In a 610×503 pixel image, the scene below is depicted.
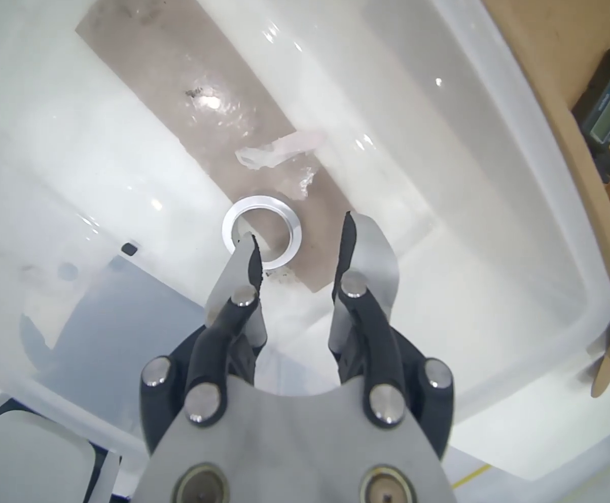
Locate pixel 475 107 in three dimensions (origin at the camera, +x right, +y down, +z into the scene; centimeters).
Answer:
(10.1, -8.5, 13.6)

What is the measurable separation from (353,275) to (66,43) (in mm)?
192

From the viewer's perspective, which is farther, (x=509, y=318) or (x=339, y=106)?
(x=509, y=318)

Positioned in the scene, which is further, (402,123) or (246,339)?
(402,123)

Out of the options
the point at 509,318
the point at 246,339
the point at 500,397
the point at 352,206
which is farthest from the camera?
the point at 500,397

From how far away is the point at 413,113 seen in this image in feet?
0.445

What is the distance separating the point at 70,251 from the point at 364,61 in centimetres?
22.9

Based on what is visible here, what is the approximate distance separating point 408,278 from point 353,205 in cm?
7.4

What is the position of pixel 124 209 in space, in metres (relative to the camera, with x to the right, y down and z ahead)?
(-0.118, -0.028, 0.152)

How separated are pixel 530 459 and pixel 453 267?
1.358 ft

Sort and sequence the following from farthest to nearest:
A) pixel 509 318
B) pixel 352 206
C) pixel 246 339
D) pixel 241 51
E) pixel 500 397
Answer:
1. pixel 500 397
2. pixel 509 318
3. pixel 352 206
4. pixel 241 51
5. pixel 246 339

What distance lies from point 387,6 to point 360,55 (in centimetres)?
2.7

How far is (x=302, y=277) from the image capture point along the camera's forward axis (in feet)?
0.595

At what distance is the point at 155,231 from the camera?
160mm

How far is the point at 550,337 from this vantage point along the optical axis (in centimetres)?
22.5

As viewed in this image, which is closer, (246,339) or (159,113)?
(246,339)

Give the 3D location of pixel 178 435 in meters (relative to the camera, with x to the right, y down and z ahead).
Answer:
(-0.028, 0.041, 0.053)

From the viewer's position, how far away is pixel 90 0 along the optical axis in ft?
0.331

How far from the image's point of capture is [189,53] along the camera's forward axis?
0.117m

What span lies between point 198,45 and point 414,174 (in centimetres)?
14.3

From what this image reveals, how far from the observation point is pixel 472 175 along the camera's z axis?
0.503ft

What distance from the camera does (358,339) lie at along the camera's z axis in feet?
0.248

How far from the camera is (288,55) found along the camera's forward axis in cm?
12.0
